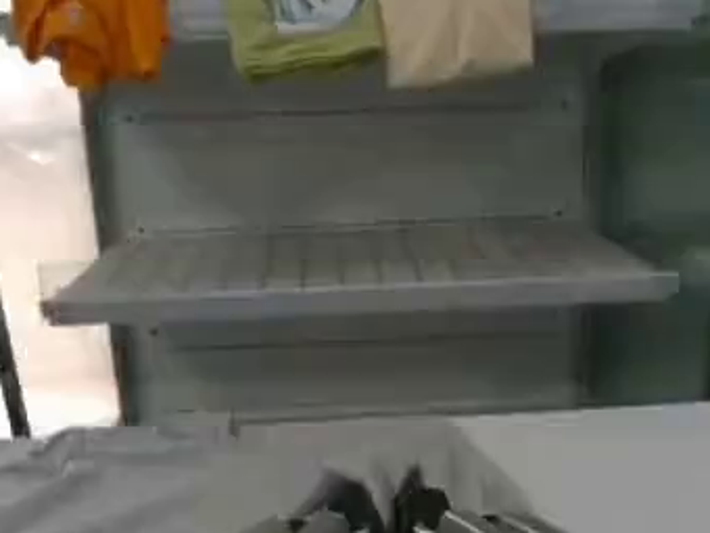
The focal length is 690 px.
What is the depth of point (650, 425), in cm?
44.4
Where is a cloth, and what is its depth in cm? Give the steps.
Pixel: (90, 3)
Endpoints: (13, 22), (168, 22)
Size in the image = 168 - 13 = 155 px
Actual size ≈ 19.1 cm
Distance = focal length * actual size / size in the image = 690 * 19.1 / 155 = 85.0 cm
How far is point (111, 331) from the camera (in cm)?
134.8
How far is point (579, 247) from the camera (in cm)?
115.0
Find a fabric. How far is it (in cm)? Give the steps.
Pixel: (456, 3)
Endpoints: (383, 23), (531, 17)
Size in the image = sqrt((531 - 383)^2 + (23 - 17)^2) = 148 px
Actual size ≈ 18.7 cm
Distance = focal length * actual size / size in the image = 690 * 18.7 / 148 = 87.2 cm
